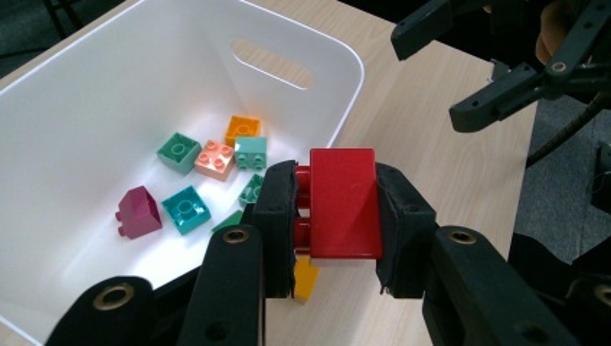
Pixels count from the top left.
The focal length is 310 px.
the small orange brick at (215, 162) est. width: 0.033 metres.
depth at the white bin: 0.274 metres.
